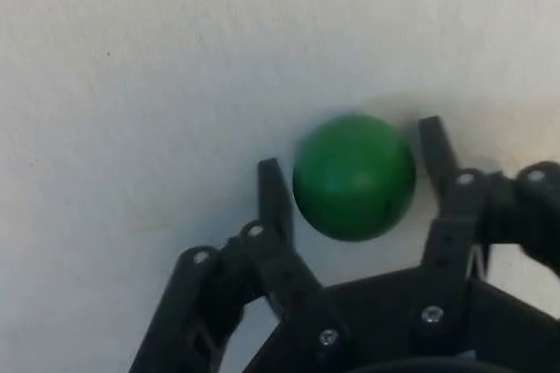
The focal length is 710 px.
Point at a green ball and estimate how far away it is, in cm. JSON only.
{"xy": [352, 178], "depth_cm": 23.7}
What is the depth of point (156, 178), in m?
0.280
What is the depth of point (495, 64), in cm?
24.5
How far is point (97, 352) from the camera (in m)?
0.336
